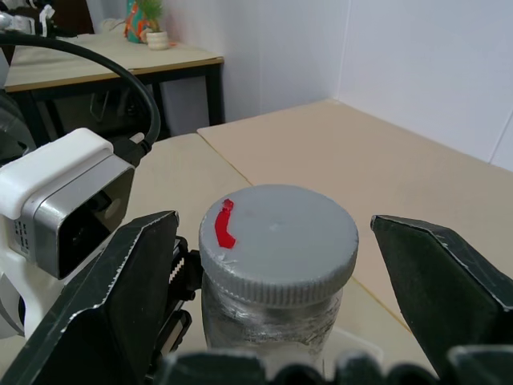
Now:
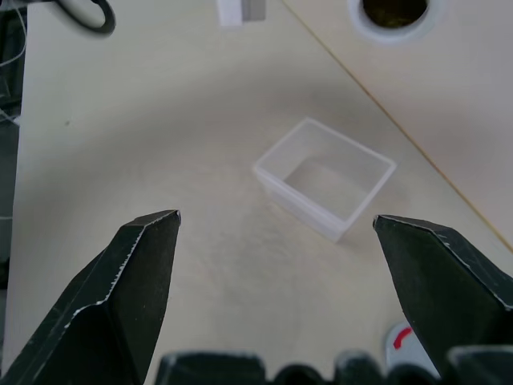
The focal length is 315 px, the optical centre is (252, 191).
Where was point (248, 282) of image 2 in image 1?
out of view
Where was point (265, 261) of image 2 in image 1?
out of view
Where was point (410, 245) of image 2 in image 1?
on the gripper
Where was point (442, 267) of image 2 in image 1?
on the gripper
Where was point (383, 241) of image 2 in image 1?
on the gripper
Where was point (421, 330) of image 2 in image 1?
on the gripper
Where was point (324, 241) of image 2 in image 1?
out of view
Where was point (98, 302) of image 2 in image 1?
on the gripper
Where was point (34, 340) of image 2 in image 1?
on the gripper
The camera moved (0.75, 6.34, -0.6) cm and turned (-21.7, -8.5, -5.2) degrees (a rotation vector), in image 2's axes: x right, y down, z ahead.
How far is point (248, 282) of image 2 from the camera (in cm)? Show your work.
Same point in image 1: out of view, so can't triangulate
Depth by eye ≈ 26.2 cm
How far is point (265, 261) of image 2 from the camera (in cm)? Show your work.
Same point in image 1: out of view, so can't triangulate
Depth by eye ≈ 27.2 cm
